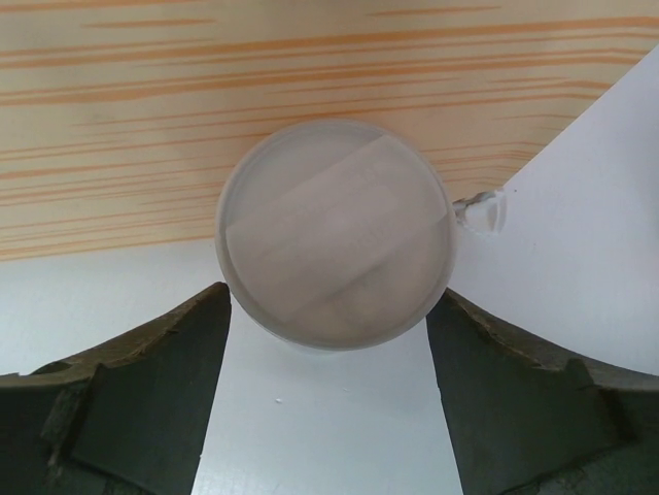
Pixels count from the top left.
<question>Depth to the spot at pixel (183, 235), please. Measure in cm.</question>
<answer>~20.7cm</answer>
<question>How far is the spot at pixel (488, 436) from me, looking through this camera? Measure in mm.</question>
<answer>~93mm</answer>
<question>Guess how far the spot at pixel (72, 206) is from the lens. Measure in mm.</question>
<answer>~157mm</answer>
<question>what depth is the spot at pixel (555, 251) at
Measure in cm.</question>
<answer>~24.1cm</answer>
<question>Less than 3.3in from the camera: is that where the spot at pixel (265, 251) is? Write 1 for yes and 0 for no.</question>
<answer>0</answer>
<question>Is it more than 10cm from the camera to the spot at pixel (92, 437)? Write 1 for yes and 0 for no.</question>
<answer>0</answer>
